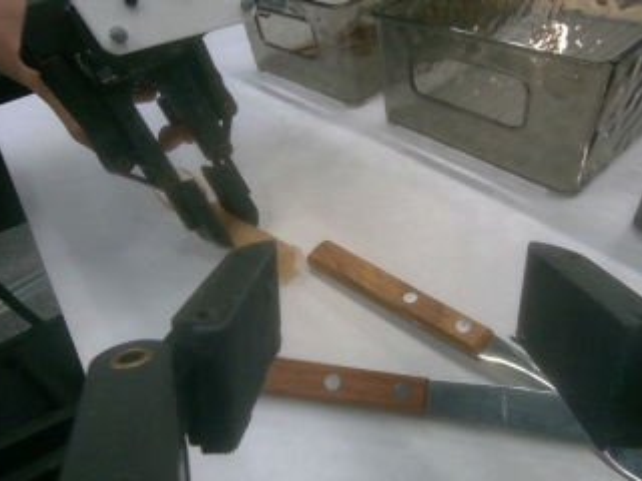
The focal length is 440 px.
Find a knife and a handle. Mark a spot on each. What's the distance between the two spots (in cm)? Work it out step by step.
Knife: pixel (518, 407), depth ≈ 15.6 cm
Handle: pixel (462, 331), depth ≈ 17.9 cm
Difference in the image plane ≈ 2.7 cm
Depth difference = 17.9 − 15.6 = 2.3 cm
Distance = √(difference in the image plane² + depth difference²) = √(2.7² + 2.3²) = 3.5 cm
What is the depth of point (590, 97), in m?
0.201
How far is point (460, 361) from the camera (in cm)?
18.1
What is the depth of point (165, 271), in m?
0.242
